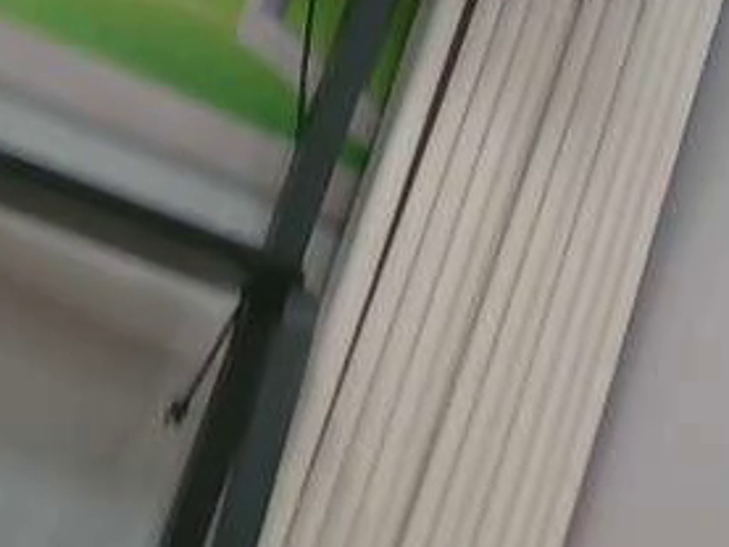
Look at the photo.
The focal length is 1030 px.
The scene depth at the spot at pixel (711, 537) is one hundred fourteen centimetres.
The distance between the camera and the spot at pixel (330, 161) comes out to one hundred seventeen centimetres.
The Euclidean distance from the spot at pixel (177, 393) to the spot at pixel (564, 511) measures forty-eight centimetres.
